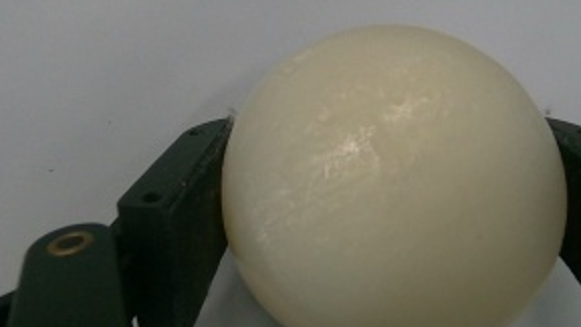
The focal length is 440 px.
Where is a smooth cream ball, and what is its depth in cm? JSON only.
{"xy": [394, 194], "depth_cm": 7.0}
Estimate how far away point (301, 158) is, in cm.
7.4
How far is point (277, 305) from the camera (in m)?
0.07
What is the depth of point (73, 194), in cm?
11.1
